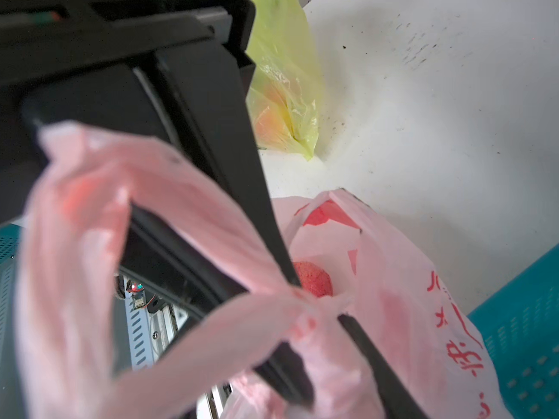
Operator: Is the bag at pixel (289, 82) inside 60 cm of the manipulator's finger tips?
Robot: yes
